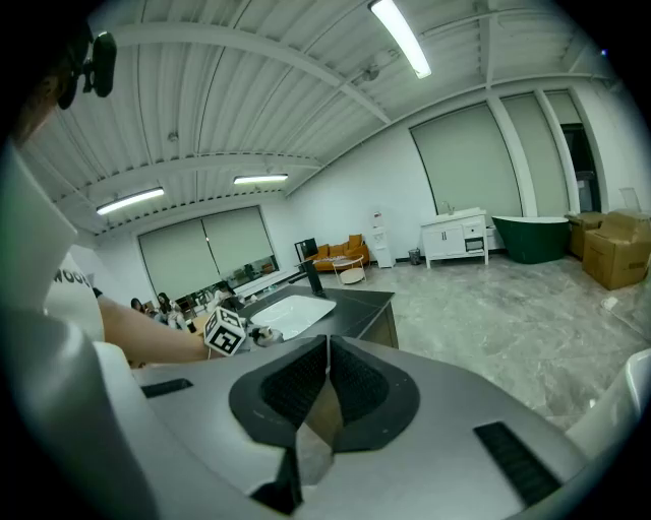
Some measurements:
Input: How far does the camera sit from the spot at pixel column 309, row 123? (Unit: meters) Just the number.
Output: 2.02
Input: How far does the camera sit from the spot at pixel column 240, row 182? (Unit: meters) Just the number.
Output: 2.46
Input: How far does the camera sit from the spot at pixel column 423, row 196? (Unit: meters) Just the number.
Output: 2.45
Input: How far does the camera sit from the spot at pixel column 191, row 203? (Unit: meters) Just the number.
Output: 3.02
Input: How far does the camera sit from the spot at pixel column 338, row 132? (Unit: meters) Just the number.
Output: 2.49
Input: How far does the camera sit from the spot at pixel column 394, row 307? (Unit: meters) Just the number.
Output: 1.70
